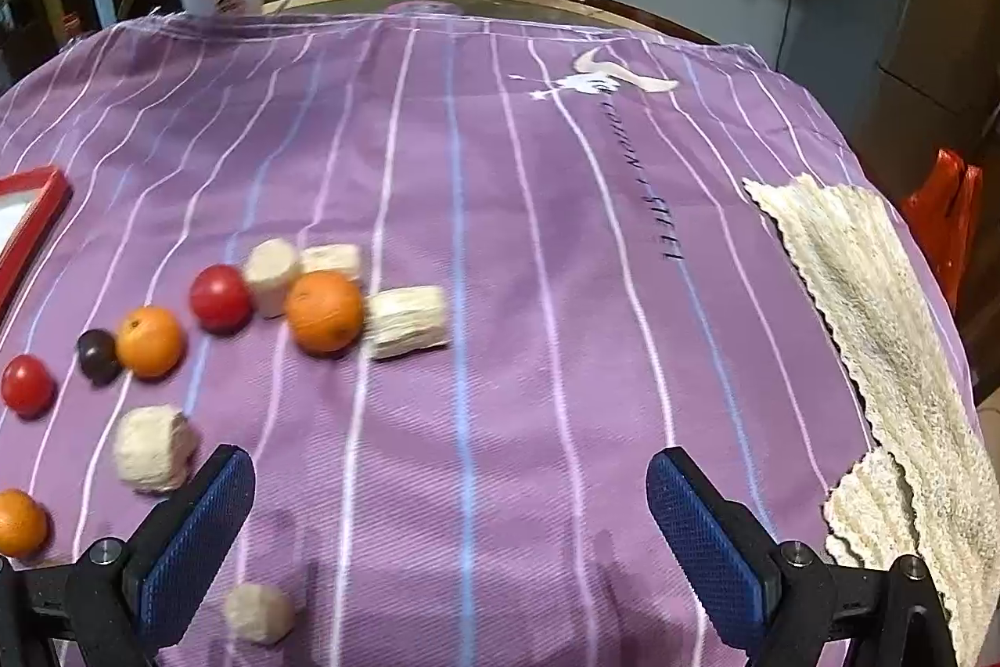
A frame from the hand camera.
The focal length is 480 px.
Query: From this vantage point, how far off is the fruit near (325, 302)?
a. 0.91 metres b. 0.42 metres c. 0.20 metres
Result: c
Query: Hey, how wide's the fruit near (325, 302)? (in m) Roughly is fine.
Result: 0.03 metres.
